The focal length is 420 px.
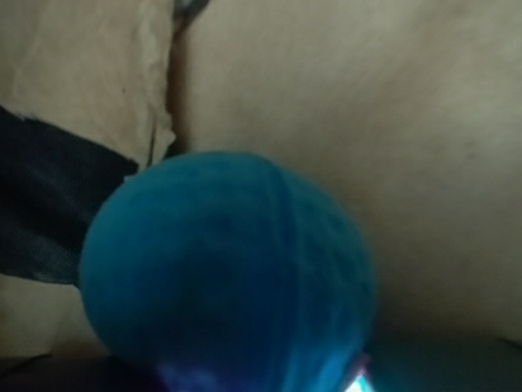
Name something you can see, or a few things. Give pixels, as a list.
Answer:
- blue ball (227, 290)

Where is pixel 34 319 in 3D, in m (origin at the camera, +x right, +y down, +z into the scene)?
(-0.041, 0.022, 0.072)

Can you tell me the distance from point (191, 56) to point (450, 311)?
0.055 meters

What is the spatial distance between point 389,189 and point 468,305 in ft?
0.072

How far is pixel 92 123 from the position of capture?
0.065 metres

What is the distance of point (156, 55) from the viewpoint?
6.2 cm

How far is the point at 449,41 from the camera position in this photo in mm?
58

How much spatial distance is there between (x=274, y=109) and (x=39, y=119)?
1.46 inches

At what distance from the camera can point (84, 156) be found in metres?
0.066

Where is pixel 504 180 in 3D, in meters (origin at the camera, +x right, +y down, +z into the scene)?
(0.035, -0.002, 0.060)

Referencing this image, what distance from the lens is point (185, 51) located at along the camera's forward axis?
0.062 m

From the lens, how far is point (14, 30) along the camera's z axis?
0.208 ft

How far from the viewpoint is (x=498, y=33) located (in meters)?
0.056

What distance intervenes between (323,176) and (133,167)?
2.9cm

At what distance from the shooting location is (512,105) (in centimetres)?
5.8
